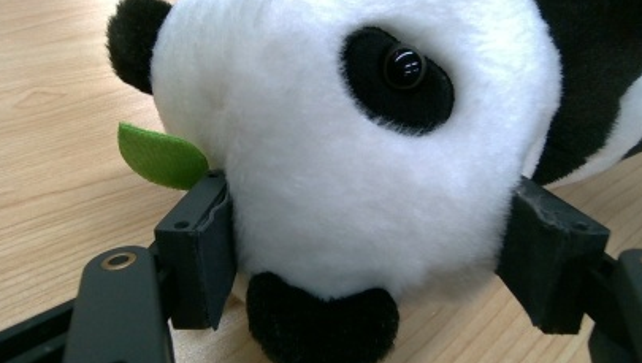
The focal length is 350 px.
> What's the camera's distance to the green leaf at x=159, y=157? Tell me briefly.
The estimated depth of the green leaf at x=159, y=157 from the camera is 3.7 in.
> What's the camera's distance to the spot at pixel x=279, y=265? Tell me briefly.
The estimated depth of the spot at pixel x=279, y=265 from the camera is 3.2 in.
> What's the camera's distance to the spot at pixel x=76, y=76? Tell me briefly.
The estimated depth of the spot at pixel x=76, y=76 from the camera is 7.4 in.
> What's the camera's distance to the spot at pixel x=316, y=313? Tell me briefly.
The estimated depth of the spot at pixel x=316, y=313 from the camera is 3.2 in.
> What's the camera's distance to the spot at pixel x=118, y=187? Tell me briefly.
The estimated depth of the spot at pixel x=118, y=187 from the camera is 5.9 in.
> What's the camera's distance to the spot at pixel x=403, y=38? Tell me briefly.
The estimated depth of the spot at pixel x=403, y=38 from the camera is 3.2 in.
